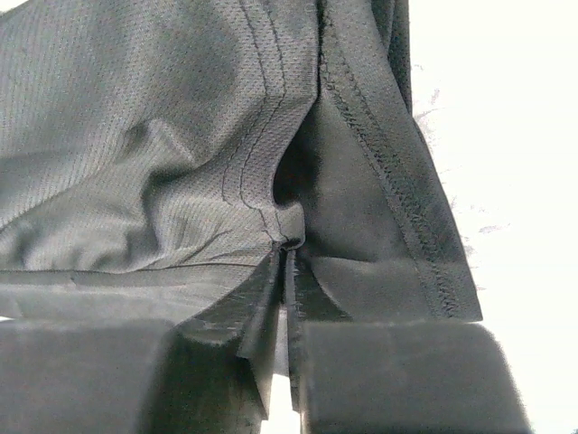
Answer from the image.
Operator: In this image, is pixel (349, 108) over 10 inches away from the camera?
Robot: Nope.
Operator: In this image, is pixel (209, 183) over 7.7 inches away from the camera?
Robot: Nope.
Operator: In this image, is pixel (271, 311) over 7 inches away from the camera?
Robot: Nope.
